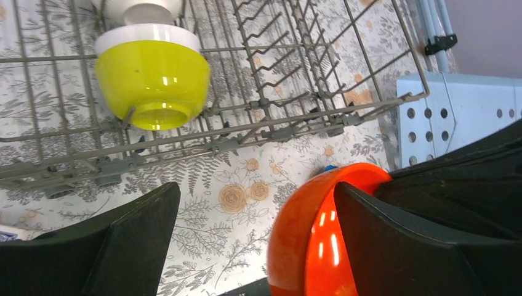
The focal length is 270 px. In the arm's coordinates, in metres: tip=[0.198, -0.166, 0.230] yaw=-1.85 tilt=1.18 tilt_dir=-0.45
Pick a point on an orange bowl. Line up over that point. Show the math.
Orange bowl: at (309, 269)
Where the gripper would land: (196, 207)
Gap right in the picture ≈ 0.011 m
Gap up in the picture ≈ -0.042 m
Picture right, in the arm's axes = (cos(yaw), sin(yaw)) = (cos(-1.85), sin(-1.85)) = (-0.276, -0.961)
Picture up, in the arm's axes = (-sin(yaw), cos(yaw)) = (0.961, -0.276)
Move = gap right · picture right + gap up · picture up = 0.011 · (-0.276, -0.961) + (-0.042) · (0.961, -0.276) = (-0.043, 0.001) m
Goal = tip + move = (0.198, -0.166) + (-0.043, 0.001) = (0.155, -0.165) m
Length of the move = √((-0.043)² + 0.001²) = 0.043 m
Already lined up (within 0.02 m)? 0.043 ≥ 0.02, so no
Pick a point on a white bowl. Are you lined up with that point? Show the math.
White bowl: at (158, 32)
Where the gripper would land: (196, 207)
Gap right in the picture ≈ -0.066 m
Gap up in the picture ≈ 0.153 m
Picture right, in the arm's axes = (cos(yaw), sin(yaw)) = (cos(-1.85), sin(-1.85)) = (-0.276, -0.961)
Picture up, in the arm's axes = (-sin(yaw), cos(yaw)) = (0.961, -0.276)
Move = gap right · picture right + gap up · picture up = -0.066 · (-0.276, -0.961) + 0.153 · (0.961, -0.276) = (0.165, 0.021) m
Goal = tip + move = (0.198, -0.166) + (0.165, 0.021) = (0.363, -0.145) m
Length of the move = √(0.165² + 0.021²) = 0.166 m
Lined up (within 0.02 m)? 0.166 ≥ 0.02, so no
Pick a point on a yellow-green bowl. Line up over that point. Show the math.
Yellow-green bowl: at (152, 73)
Where the gripper would land: (196, 207)
Gap right in the picture ≈ -0.065 m
Gap up in the picture ≈ 0.105 m
Picture right, in the arm's axes = (cos(yaw), sin(yaw)) = (cos(-1.85), sin(-1.85)) = (-0.276, -0.961)
Picture up, in the arm's axes = (-sin(yaw), cos(yaw)) = (0.961, -0.276)
Move = gap right · picture right + gap up · picture up = -0.065 · (-0.276, -0.961) + 0.105 · (0.961, -0.276) = (0.119, 0.033) m
Goal = tip + move = (0.198, -0.166) + (0.119, 0.033) = (0.317, -0.133) m
Length of the move = √(0.119² + 0.033²) = 0.123 m
Already lined up (within 0.02 m)? 0.123 ≥ 0.02, so no
